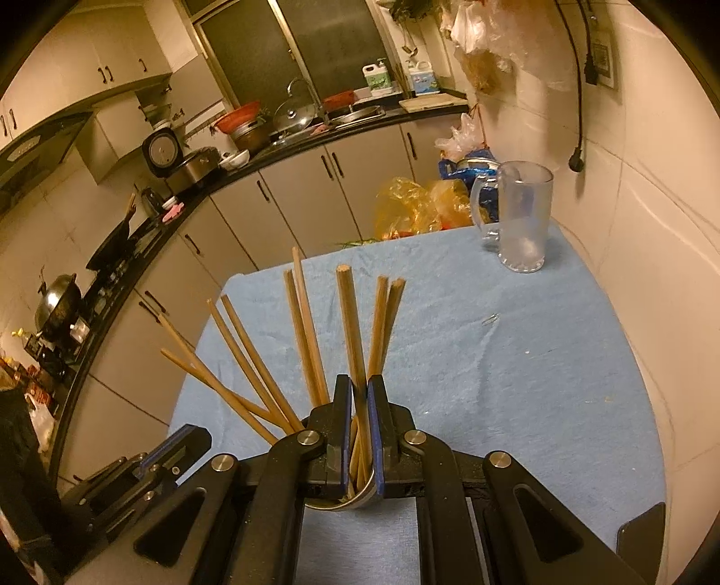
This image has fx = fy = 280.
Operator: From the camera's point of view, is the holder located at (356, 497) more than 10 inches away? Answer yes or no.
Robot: no
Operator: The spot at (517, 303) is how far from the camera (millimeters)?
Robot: Maybe 330 millimeters.
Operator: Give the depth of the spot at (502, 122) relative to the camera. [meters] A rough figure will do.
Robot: 0.67 meters.
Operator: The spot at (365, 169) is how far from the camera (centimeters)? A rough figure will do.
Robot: Estimated at 121 centimeters.
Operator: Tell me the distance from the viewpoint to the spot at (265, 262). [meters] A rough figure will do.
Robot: The spot at (265, 262) sits about 1.70 meters away.
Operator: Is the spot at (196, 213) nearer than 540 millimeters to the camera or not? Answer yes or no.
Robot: no
